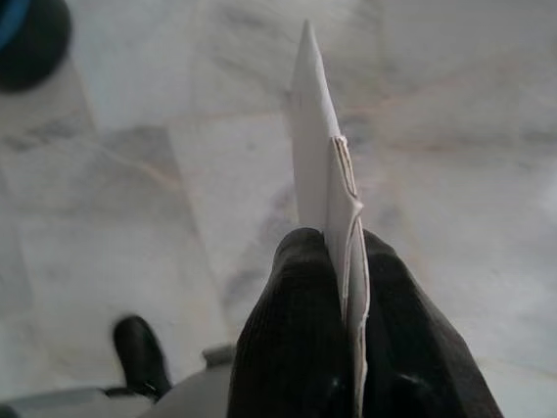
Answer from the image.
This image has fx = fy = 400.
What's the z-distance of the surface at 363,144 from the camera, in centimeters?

roughly 65.2 cm

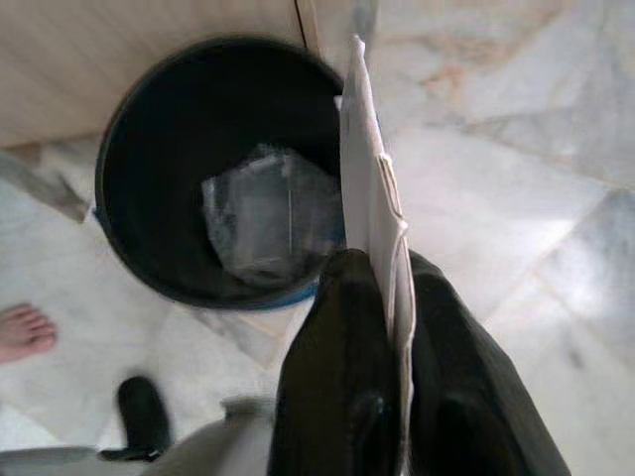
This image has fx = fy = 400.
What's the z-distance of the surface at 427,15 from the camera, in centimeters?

roughly 70.6 cm

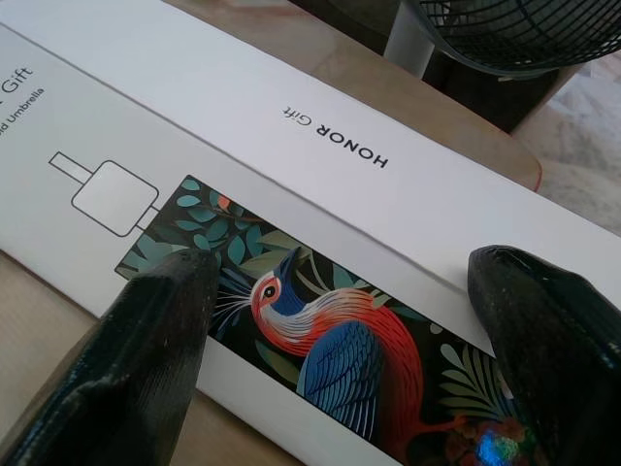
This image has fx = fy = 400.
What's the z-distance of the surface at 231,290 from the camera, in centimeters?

roughly 10.4 cm

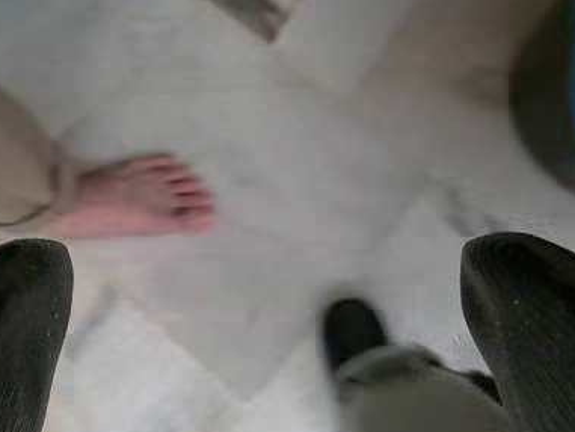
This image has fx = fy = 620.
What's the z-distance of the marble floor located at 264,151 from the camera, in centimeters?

roughly 67.8 cm

